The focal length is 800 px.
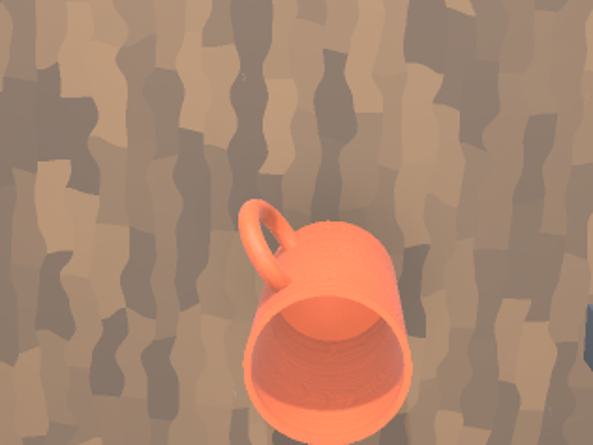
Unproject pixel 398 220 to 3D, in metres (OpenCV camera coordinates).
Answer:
(0.058, -0.001, 0.450)

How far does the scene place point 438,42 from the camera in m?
0.423

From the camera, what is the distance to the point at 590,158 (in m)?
0.435

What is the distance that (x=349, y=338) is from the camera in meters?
0.465

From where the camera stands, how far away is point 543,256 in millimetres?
451

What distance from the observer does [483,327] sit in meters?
0.464

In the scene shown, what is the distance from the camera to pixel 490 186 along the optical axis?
442 mm

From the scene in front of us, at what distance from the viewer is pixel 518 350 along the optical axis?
466 mm

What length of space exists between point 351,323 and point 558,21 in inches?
7.94

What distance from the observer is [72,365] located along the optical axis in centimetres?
48.4

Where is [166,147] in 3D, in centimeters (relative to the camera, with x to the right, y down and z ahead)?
(-7.2, -4.2, 44.7)
